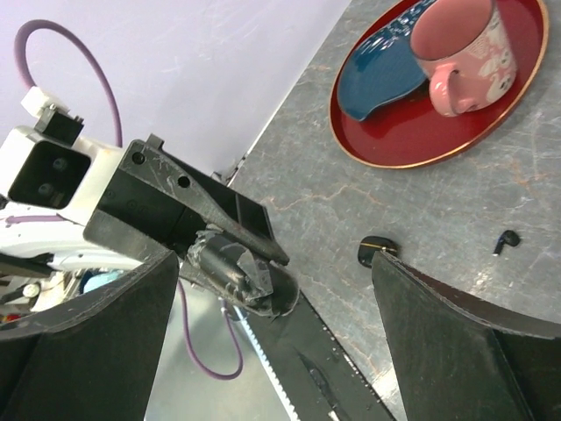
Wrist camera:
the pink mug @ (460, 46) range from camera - 346mm
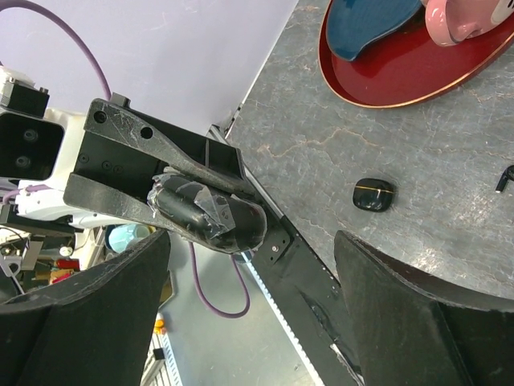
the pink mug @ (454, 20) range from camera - 312mm
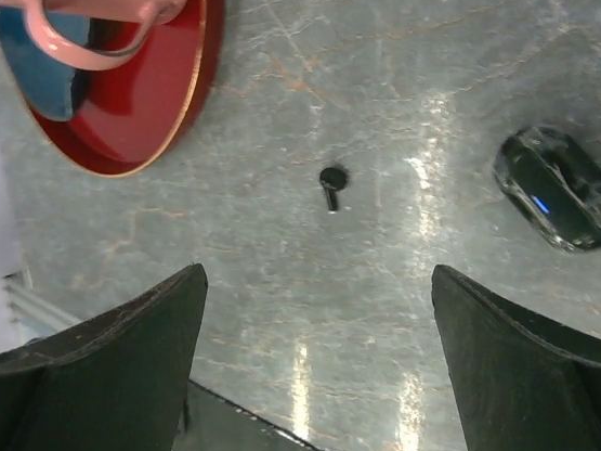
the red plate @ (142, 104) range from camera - 365mm
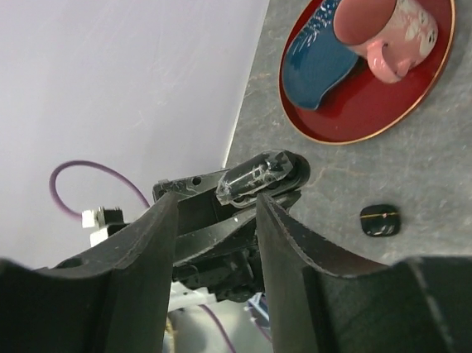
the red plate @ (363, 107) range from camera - 503mm
